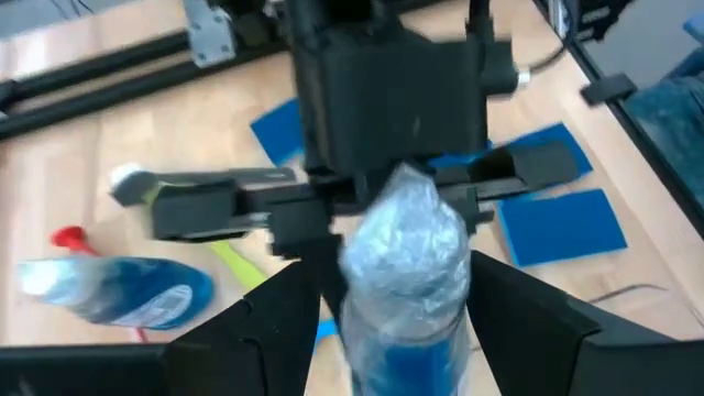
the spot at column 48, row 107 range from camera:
43.3 cm
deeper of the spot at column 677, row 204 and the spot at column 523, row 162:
the spot at column 677, row 204
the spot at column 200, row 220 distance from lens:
12.7 cm
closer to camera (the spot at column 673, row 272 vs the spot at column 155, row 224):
the spot at column 155, row 224
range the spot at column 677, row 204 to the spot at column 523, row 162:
32.4 cm
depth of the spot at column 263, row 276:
35.4 cm
